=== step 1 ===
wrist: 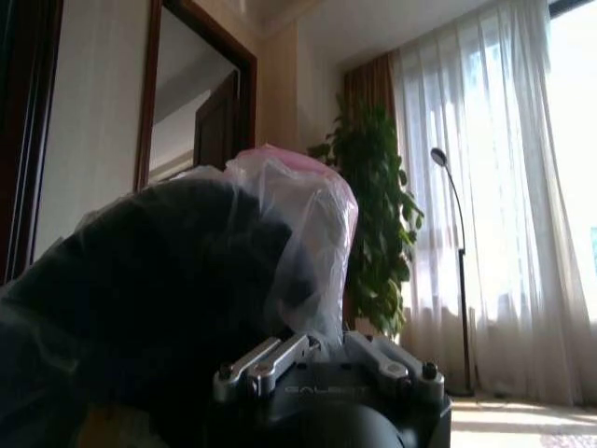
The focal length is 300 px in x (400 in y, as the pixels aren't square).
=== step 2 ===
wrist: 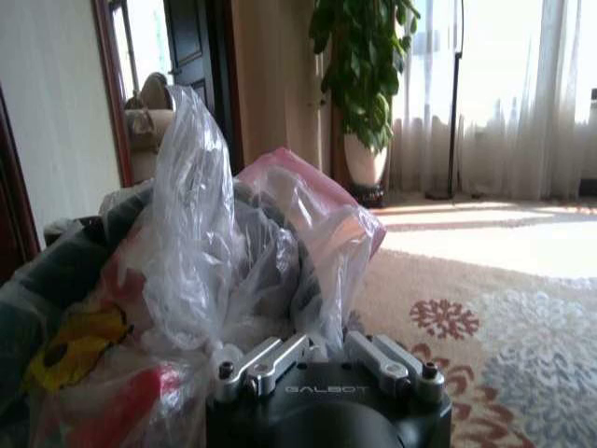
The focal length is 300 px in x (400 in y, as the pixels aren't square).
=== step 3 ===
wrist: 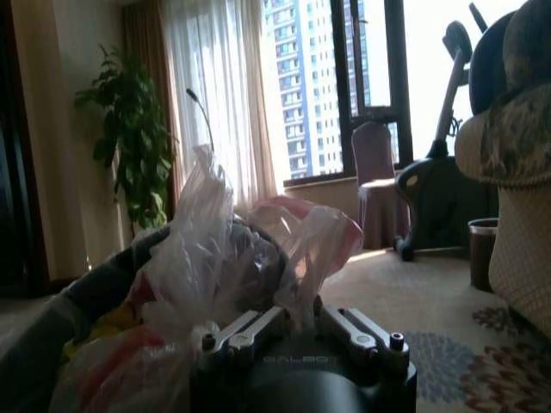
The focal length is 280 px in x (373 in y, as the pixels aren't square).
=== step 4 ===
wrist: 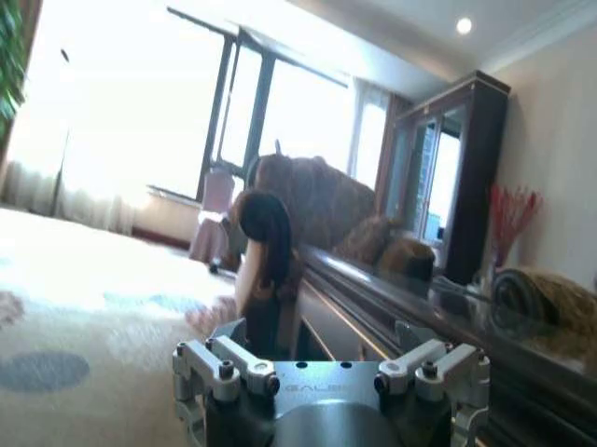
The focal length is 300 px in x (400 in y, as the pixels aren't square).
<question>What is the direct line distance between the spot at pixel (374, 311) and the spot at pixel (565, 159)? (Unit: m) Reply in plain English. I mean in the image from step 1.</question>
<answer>I get 1.62 m.</answer>
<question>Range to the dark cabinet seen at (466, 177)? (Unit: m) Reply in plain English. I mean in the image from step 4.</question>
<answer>2.88 m from the camera.</answer>
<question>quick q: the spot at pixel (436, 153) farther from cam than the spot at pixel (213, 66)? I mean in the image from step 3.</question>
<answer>no</answer>
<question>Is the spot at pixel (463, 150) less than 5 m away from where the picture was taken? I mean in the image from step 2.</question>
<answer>yes</answer>
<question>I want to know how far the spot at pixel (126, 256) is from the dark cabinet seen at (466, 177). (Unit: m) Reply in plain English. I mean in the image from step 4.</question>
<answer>About 3.22 m, straight-line.</answer>
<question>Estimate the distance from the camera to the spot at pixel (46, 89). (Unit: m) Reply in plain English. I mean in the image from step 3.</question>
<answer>The spot at pixel (46, 89) sits about 2.60 m away.</answer>
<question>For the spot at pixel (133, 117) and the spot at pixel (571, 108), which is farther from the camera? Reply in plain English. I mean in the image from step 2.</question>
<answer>The farther one is the spot at pixel (133, 117).</answer>
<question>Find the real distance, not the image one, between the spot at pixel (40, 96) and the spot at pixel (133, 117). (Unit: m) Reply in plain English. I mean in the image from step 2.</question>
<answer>approx 1.94 m</answer>
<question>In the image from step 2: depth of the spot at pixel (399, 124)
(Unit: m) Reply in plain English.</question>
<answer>2.65 m or so.</answer>
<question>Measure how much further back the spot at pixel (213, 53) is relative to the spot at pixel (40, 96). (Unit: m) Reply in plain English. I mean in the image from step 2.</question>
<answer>Just about 0.94 m.</answer>
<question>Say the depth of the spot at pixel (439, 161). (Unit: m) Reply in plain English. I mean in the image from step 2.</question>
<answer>Its depth is about 2.51 m.</answer>
